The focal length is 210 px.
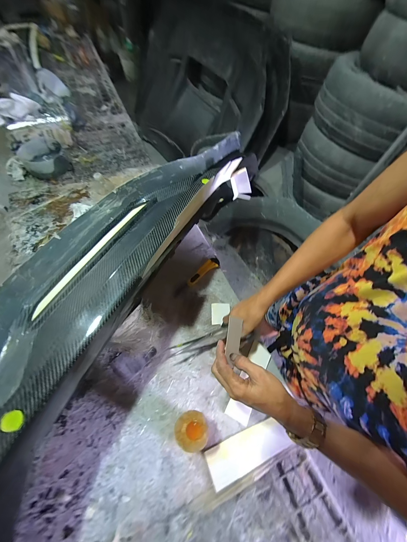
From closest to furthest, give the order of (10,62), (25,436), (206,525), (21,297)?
(25,436), (21,297), (206,525), (10,62)

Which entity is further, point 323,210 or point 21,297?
point 323,210

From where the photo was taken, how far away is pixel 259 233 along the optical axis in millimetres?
1450

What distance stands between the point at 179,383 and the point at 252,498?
273 mm

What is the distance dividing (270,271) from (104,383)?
1227 mm

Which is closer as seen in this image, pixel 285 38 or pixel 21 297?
pixel 21 297

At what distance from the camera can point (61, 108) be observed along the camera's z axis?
3.145 feet

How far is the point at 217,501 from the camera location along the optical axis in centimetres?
43.5

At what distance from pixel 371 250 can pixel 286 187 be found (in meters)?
1.18

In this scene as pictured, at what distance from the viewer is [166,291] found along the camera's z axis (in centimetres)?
76.5

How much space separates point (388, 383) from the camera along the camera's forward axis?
242 millimetres

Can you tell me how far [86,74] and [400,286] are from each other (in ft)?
6.97

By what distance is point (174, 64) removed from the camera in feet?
6.14

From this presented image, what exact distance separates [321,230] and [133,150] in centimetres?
108.5

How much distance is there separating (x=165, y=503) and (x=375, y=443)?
0.41 meters

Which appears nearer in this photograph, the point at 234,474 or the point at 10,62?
the point at 234,474

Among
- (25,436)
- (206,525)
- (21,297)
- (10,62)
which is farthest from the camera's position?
(10,62)

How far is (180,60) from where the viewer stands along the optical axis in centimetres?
179.7

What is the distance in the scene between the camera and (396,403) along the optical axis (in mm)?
237

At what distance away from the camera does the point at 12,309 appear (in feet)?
1.18

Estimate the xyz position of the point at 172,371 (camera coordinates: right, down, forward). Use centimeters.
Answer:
(-8.4, 27.0, 57.4)

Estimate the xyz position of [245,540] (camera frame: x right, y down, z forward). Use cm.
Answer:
(8.1, 52.4, 41.4)

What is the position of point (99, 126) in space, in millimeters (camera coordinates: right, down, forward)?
(-584, -813, 1198)
